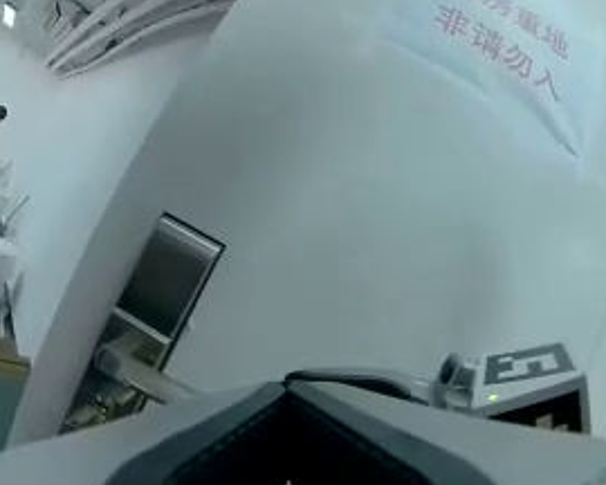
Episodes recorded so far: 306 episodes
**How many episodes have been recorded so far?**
So far, 306 episodes have been recorded.

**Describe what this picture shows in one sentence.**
A tilted wide-angle view shows a pale wall with a sign in red Chinese characters, a dark-framed recess or panel at the left, and a device with a black-and-white square marker at the lower right.

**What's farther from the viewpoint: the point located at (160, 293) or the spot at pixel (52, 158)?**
spot at pixel (52, 158)

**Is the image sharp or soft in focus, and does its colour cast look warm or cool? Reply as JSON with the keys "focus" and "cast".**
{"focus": "soft", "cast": "cool"}

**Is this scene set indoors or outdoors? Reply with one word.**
Indoors

